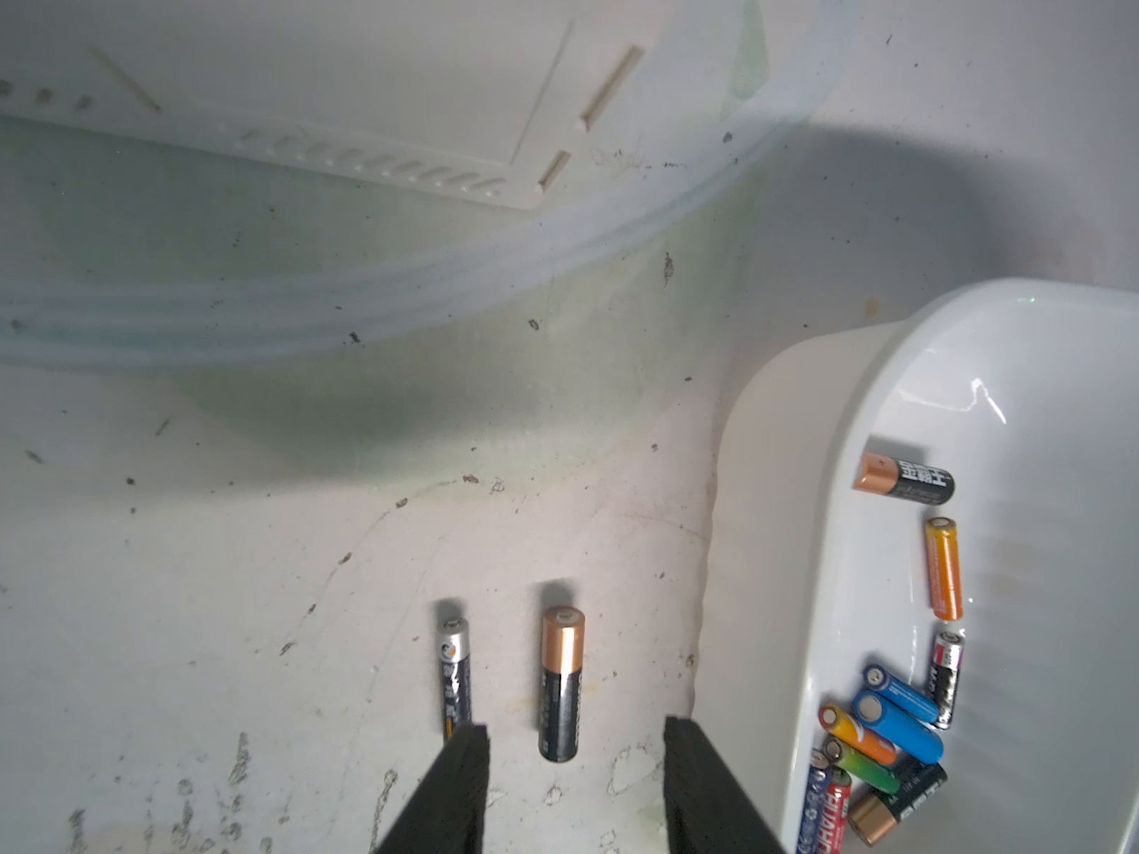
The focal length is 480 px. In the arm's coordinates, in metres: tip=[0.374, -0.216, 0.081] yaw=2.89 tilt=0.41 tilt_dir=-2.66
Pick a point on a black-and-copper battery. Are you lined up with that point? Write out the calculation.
Black-and-copper battery: pixel (562, 684)
Going straight down, the gripper lands at: (513, 576)
Gap right in the image ≈ 0.013 m
Gap up in the image ≈ -0.032 m
Image right, in the arm's axes = (cos(yaw), sin(yaw)) = (cos(2.89), sin(2.89)) = (-0.969, 0.249)
Image up, in the arm's axes = (-sin(yaw), cos(yaw)) = (-0.249, -0.969)
Move = gap right × image right + gap up × image up = 0.013 × (-0.969, 0.249) + (-0.032) × (-0.249, -0.969) = (-0.005, 0.034) m
Goal = tip + move = (0.374, -0.216) + (-0.005, 0.034) = (0.369, -0.182) m
Distance to move = √((-0.005)² + 0.034²) = 0.034 m
Lined up (within 0.02 m)? 0.034 ≥ 0.02, so no
